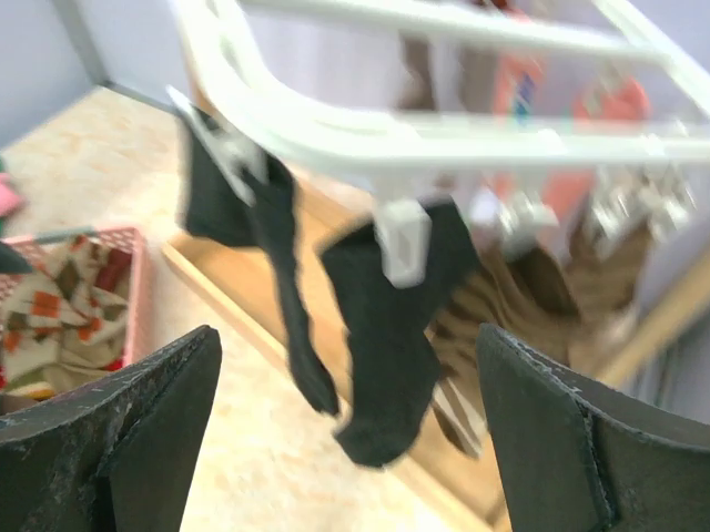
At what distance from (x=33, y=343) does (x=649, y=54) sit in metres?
0.68

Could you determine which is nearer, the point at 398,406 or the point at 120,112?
the point at 398,406

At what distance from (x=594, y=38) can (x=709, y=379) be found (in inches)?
20.51

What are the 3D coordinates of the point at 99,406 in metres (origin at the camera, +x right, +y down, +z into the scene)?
(-0.044, 0.024, 0.083)

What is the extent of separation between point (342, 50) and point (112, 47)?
556mm

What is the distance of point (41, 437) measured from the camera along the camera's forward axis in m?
0.07

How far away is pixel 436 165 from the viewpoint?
0.505 ft

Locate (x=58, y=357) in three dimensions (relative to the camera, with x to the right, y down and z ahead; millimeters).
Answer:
(-358, 111, 578)

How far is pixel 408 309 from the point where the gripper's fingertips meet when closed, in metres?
0.10

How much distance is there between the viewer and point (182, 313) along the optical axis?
682 millimetres

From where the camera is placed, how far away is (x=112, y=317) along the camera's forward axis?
0.62 m

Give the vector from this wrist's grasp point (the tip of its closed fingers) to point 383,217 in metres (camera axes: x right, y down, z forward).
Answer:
(0.012, -0.039, 0.021)

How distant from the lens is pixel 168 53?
890mm

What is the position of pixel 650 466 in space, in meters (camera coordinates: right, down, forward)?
(0.039, 0.026, 0.062)

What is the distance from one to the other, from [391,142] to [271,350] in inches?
19.15

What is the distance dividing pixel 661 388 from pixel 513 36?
0.62 metres

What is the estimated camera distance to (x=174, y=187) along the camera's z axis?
2.741ft

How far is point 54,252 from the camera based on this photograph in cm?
64.4

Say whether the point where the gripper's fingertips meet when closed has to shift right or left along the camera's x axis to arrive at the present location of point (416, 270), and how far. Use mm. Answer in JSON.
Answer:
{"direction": "right", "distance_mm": 28}

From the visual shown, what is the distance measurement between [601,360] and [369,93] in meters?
0.50

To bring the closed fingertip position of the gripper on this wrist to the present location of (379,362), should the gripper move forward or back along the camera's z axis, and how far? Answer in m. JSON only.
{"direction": "forward", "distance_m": 0.121}

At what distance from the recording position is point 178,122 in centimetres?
94.3

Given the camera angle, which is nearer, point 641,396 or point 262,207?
point 262,207

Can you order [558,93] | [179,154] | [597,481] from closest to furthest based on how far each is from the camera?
[597,481] < [558,93] < [179,154]

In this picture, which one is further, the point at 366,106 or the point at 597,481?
the point at 366,106

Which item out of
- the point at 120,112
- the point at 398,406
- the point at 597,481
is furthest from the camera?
the point at 120,112

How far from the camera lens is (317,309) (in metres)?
0.68
